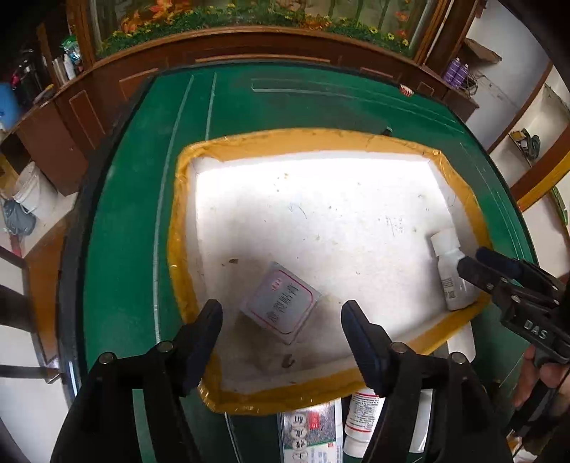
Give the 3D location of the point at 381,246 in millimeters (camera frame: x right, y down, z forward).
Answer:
(92, 2, 186)

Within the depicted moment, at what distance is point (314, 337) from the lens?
0.153 meters

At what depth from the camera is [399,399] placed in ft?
0.155

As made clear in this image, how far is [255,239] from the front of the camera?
6.82 inches

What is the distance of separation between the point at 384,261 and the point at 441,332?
0.272ft

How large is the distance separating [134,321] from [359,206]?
0.737 feet

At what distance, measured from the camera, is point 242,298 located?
0.511 feet

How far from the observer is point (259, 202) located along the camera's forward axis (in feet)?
0.604

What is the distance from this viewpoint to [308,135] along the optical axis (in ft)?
0.560

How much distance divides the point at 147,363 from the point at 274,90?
37.4 centimetres

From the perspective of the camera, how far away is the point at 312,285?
6.58 inches

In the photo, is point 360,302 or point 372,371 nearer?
point 372,371

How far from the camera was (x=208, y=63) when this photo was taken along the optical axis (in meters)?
0.317

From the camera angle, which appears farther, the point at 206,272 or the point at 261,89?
the point at 261,89

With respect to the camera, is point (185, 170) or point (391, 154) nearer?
point (185, 170)

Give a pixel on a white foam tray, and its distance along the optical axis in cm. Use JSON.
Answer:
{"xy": [313, 138], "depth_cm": 17.6}

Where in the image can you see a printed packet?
(310,435)

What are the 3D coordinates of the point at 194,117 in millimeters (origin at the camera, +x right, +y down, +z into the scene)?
(-119, -174, 244)

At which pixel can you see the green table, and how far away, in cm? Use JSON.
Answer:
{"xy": [124, 213], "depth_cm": 17.7}

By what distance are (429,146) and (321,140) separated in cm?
26.9
